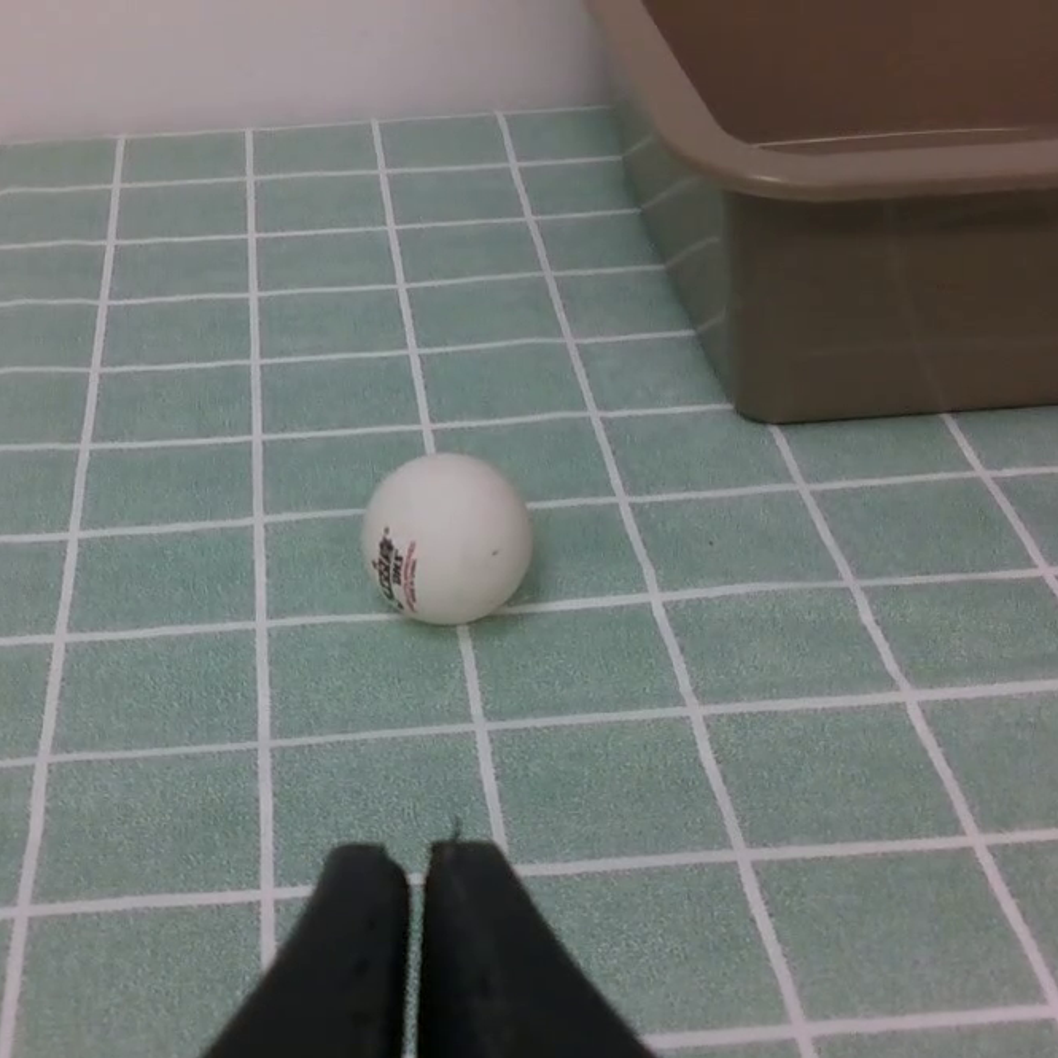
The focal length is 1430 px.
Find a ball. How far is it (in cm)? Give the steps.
Pixel: (444, 514)
Endpoints: (361, 539), (532, 539)
Apparent size = 532 − 361 = 171 px
True size ≈ 3.8 cm
Depth = focal length × true size ÷ apparent size = 1430 × 3.8 ÷ 171 = 31.8 cm
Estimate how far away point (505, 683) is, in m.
0.325
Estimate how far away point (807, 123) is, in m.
0.511
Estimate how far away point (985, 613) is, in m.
0.343
